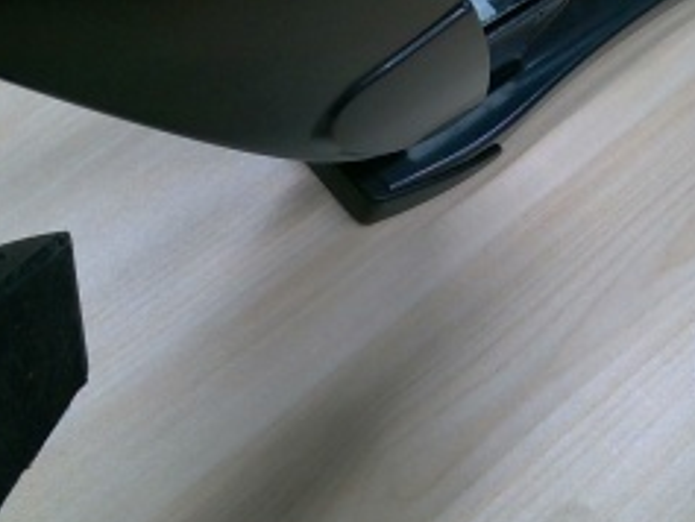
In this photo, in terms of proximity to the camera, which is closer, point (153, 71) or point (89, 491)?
point (153, 71)

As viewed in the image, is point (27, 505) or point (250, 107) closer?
point (250, 107)

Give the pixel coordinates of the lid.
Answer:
[168, 36]

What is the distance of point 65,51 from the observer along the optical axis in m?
0.067

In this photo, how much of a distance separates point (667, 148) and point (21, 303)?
0.197 m

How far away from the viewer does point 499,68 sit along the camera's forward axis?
0.626 feet

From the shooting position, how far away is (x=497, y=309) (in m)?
0.182

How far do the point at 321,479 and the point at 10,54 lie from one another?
0.128m

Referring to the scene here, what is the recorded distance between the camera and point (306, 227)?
0.609ft

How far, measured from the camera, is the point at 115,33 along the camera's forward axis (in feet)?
0.227

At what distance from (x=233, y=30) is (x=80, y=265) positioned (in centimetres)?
11.8

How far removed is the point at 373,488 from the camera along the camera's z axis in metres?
0.163

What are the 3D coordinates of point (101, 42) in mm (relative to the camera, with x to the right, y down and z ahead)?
(-27, -24, 69)

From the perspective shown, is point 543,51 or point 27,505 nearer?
point 27,505

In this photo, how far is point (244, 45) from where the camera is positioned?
8.2 centimetres

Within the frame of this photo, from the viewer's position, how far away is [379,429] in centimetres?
16.8

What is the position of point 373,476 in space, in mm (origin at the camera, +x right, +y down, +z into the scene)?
(7, 56, 164)
